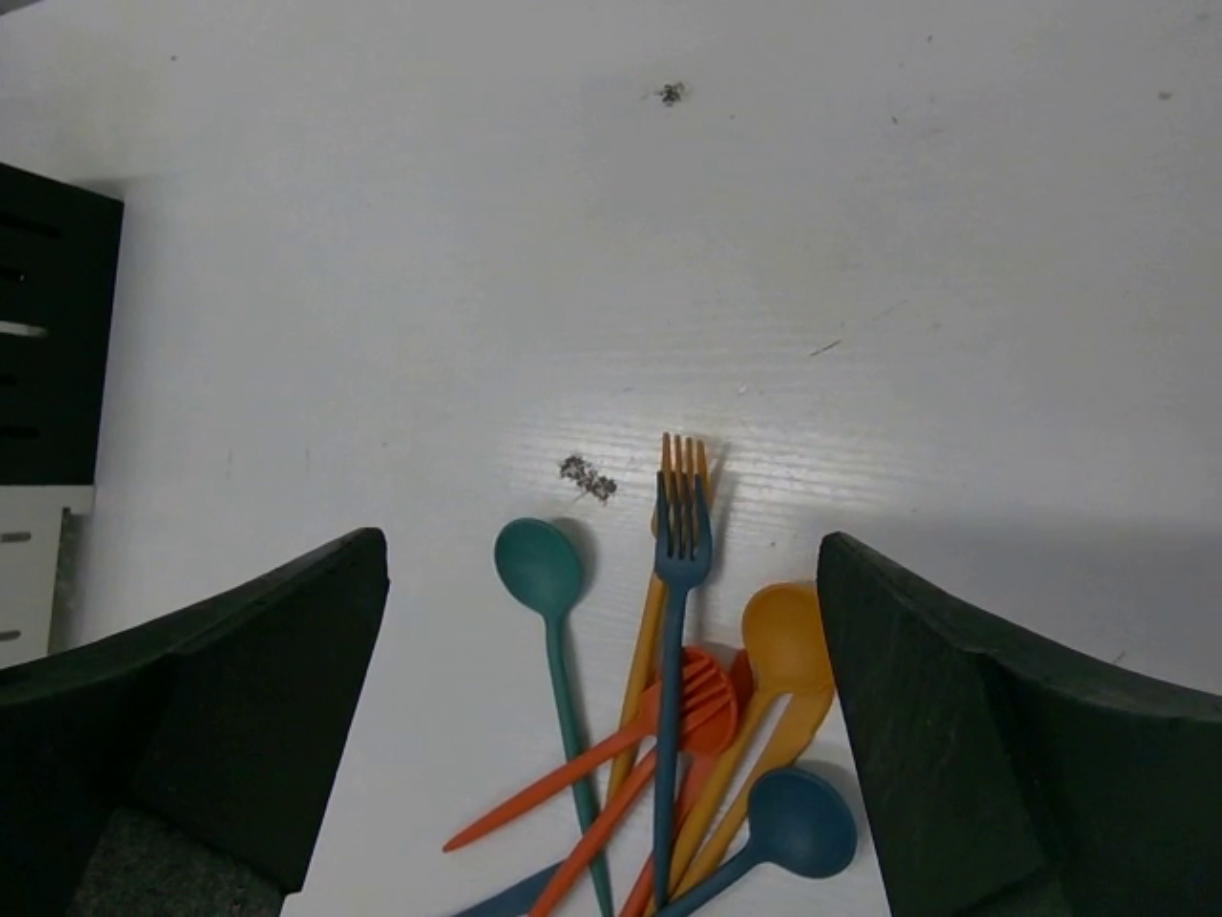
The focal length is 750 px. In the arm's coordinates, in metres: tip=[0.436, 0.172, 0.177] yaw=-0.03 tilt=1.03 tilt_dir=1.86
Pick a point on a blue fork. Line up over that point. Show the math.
Blue fork: pixel (684, 530)
Where the gripper would land: (802, 533)
Error right in the image ≈ -0.045 m
Error up in the image ≈ 0.002 m
Image right, in the arm's axes = (cos(yaw), sin(yaw)) = (cos(-0.03), sin(-0.03)) = (1.000, -0.030)
Image up, in the arm's axes = (-sin(yaw), cos(yaw)) = (0.030, 1.000)
Move = error right · image right + error up · image up = -0.045 · (1.000, -0.030) + 0.002 · (0.030, 1.000) = (-0.045, 0.003) m
Target = tip + move = (0.436, 0.172) + (-0.045, 0.003) = (0.391, 0.175) m
Distance to move = √((-0.045)² + 0.003²) = 0.045 m
Lined up before moving (within 0.02 m)? 0.045 ≥ 0.02, so no
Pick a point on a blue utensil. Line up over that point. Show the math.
Blue utensil: pixel (804, 831)
Where the gripper would land: (802, 533)
Error right in the image ≈ 0.002 m
Error up in the image ≈ -0.106 m
Image right, in the arm's axes = (cos(yaw), sin(yaw)) = (cos(-0.03), sin(-0.03)) = (1.000, -0.030)
Image up, in the arm's axes = (-sin(yaw), cos(yaw)) = (0.030, 1.000)
Move = error right · image right + error up · image up = 0.002 · (1.000, -0.030) + (-0.106) · (0.030, 1.000) = (-0.001, -0.106) m
Target = tip + move = (0.436, 0.172) + (-0.001, -0.106) = (0.435, 0.066) m
Distance to move = √((-0.001)² + (-0.106)²) = 0.106 m
Lined up before moving (within 0.02 m)? 0.106 ≥ 0.02, so no
